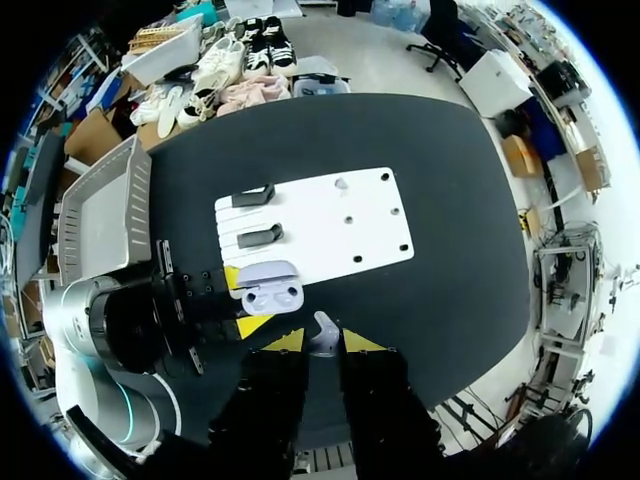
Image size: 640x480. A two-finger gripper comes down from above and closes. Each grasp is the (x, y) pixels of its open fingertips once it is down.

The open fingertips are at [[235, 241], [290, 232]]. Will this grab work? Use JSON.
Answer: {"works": true}

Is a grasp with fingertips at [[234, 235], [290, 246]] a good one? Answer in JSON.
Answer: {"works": false, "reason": "blocked"}

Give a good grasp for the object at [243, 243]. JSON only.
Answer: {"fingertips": [[236, 244], [289, 231]]}

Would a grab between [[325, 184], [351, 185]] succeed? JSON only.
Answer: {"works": true}

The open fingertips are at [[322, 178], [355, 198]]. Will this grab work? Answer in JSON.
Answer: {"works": true}

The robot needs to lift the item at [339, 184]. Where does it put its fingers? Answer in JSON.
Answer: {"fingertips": [[327, 183], [350, 194]]}

